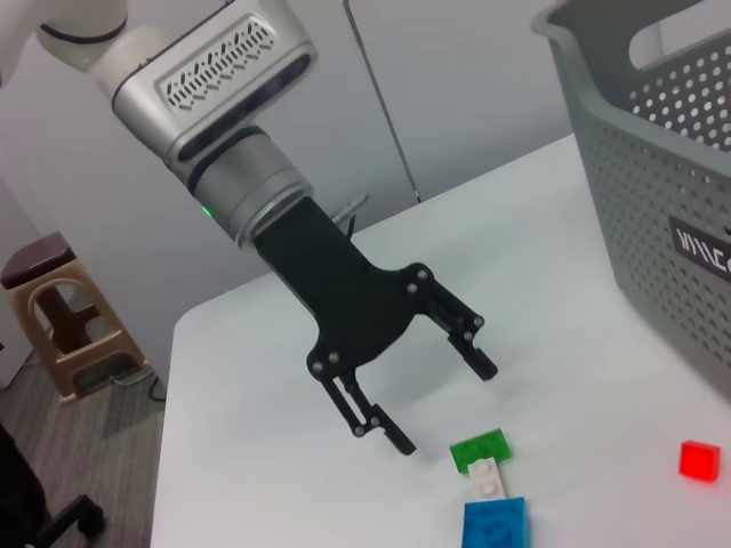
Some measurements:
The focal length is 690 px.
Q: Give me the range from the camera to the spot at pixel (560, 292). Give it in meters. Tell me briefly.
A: Approximately 0.508 m.
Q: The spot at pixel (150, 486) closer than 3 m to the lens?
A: Yes
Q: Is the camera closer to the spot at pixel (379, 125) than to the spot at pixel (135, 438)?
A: Yes
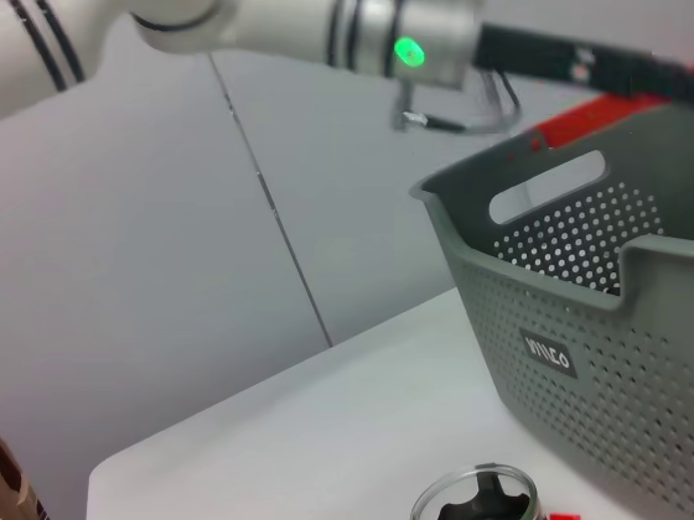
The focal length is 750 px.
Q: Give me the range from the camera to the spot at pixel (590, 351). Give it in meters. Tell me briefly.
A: Approximately 0.394 m.
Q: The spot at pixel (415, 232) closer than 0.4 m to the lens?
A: No
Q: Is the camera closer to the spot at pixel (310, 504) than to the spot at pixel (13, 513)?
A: Yes
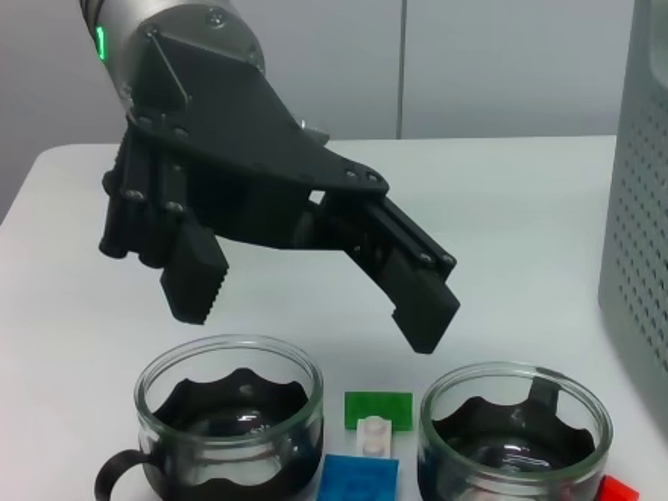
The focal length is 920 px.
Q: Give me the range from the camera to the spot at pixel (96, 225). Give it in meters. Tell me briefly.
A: Approximately 0.627 m.
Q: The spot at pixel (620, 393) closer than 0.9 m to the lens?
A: Yes
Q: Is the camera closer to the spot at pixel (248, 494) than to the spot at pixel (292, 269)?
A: Yes
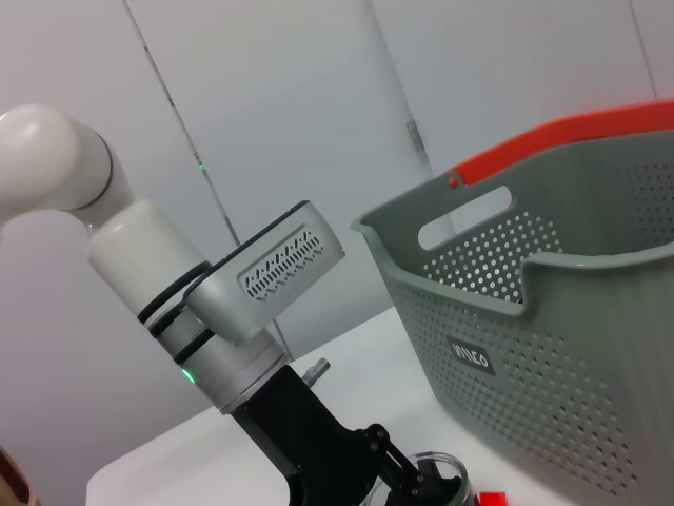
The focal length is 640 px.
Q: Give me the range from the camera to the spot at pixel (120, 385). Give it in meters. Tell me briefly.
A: Approximately 0.868 m.
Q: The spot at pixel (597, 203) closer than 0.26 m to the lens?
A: No
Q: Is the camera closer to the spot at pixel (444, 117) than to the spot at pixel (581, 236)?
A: No
